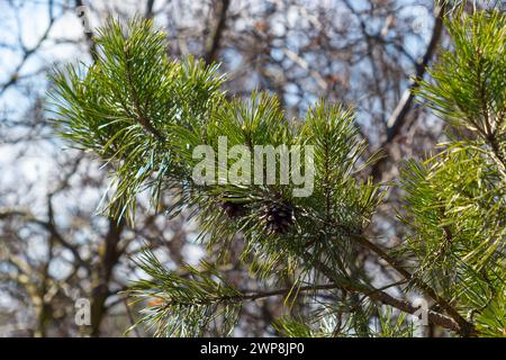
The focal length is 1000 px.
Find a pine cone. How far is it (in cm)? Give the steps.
Position in the image: (277, 217)
Endpoints: (262, 208), (290, 225)
Size in the image = √((290 - 262)² + (225 - 208)²) = 33 px
Physical size ≈ 3.9 cm
Depth = focal length × physical size / size in the image = 1000 × 3.9 / 33 = 118.2 cm
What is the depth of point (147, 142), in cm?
123.7
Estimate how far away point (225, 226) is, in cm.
129.5
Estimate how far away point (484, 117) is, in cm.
105.2
